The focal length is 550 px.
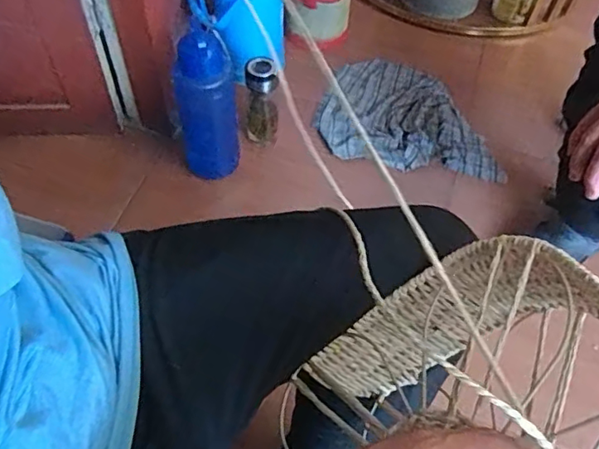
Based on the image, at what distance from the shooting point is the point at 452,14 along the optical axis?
55.70 inches

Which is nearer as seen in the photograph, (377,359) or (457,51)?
(377,359)

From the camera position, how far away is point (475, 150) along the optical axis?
1157mm

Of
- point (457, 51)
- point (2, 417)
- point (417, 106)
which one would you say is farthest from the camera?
point (457, 51)

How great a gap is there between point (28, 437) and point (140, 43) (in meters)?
0.801

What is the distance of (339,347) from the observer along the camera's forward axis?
1.634 ft

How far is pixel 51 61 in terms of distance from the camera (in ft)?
3.287

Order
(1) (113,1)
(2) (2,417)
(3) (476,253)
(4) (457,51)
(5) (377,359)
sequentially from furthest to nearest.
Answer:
(4) (457,51) → (1) (113,1) → (5) (377,359) → (3) (476,253) → (2) (2,417)

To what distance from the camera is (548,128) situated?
1.182m

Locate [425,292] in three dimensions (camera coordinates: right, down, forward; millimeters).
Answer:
(104, 56, 458)

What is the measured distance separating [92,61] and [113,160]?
0.639 feet

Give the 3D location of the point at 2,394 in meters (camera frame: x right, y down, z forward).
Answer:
(-0.179, 0.103, 0.335)

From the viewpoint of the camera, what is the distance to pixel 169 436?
0.424 meters

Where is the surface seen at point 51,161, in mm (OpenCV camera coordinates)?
(-490, -124, 1092)

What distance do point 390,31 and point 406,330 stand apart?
1085 millimetres

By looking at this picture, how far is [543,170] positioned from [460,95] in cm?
28.2

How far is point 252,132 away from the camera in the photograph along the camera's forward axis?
3.737 ft

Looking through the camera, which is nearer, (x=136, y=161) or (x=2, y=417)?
(x=2, y=417)

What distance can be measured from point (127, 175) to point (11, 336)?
75.9cm

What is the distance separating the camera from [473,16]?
141.1cm

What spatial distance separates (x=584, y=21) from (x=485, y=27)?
0.232 meters

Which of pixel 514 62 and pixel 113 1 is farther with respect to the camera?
pixel 514 62

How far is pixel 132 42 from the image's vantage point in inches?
39.30
